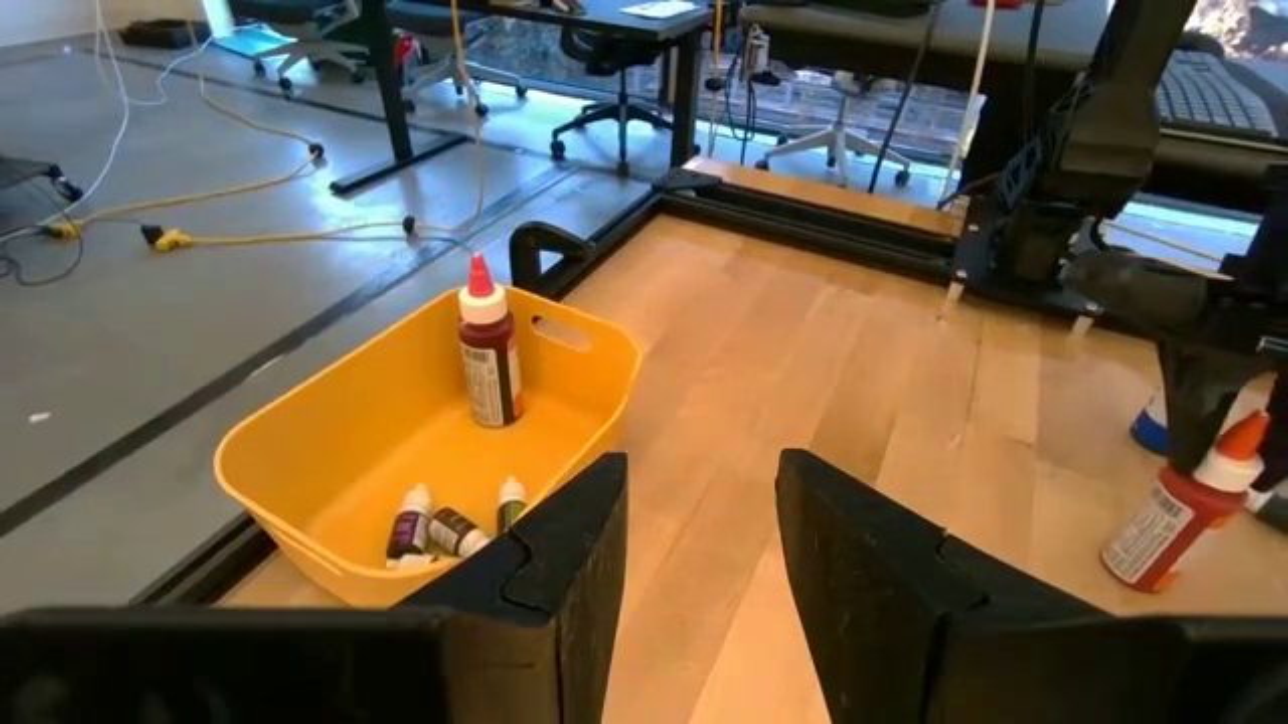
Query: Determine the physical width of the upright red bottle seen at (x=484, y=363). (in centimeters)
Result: 3.3 cm
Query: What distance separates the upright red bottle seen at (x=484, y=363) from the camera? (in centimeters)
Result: 40.7 cm
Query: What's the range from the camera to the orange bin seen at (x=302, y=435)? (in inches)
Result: 13.8 in
